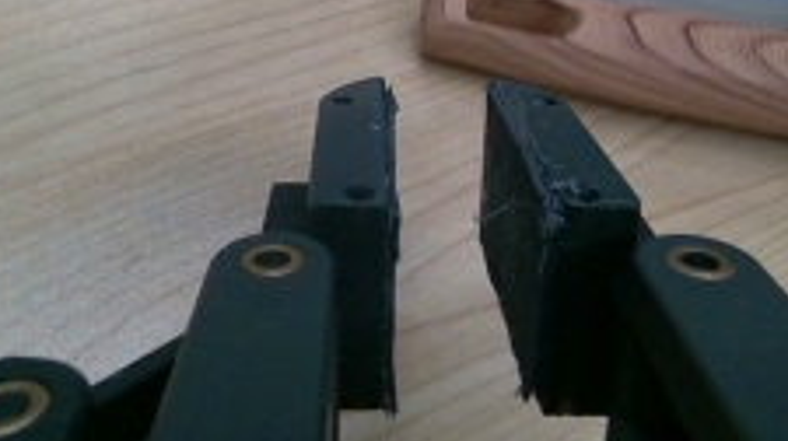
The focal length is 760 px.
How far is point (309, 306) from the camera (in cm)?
6.4
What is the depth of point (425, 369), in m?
0.115
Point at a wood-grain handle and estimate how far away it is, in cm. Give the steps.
Location: (754, 78)
Edge pixels: (697, 121), (715, 21)
Size in pixels = sqrt((715 - 697)^2 + (121 - 21)^2) = 102 px
Physical size: about 2.0 cm
Depth = focal length * physical size / size in pixels = 760 * 2.0 / 102 = 14.9 cm
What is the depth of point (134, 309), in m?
0.110
